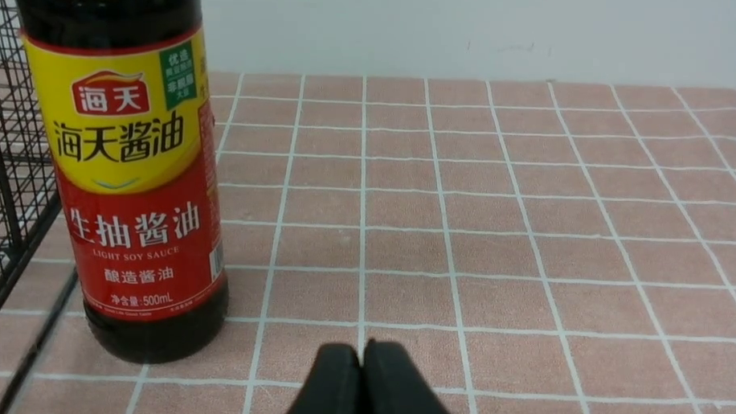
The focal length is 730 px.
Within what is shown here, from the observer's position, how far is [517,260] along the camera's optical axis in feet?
1.329

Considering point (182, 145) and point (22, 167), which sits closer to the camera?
point (182, 145)

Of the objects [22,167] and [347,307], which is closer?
[347,307]

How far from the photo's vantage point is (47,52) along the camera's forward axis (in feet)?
0.777

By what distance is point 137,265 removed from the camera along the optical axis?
0.292m

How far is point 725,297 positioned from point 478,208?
140 mm

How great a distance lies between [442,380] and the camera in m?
0.330

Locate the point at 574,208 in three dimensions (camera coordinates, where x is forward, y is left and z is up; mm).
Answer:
(451, -126, -1)

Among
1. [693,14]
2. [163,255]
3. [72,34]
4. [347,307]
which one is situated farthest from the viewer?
[693,14]

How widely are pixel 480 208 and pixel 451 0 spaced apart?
0.201 metres

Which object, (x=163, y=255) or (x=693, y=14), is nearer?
(x=163, y=255)

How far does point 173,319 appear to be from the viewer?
31.7 cm

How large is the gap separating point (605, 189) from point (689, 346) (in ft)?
0.456

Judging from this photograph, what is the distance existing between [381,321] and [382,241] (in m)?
0.067

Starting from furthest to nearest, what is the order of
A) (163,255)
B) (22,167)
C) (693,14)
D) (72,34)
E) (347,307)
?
(693,14)
(22,167)
(347,307)
(163,255)
(72,34)

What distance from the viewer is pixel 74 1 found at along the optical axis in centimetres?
22.9

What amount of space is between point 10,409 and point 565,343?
0.829ft

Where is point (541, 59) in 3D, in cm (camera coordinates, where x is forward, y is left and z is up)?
(59.8, -14.0, 11.9)

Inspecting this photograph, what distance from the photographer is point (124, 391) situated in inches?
12.60

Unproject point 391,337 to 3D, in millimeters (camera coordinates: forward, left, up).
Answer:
(352, -11, -63)

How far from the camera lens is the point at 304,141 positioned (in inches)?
20.14

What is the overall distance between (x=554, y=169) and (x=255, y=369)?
25.6 cm

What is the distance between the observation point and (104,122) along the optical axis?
250 mm
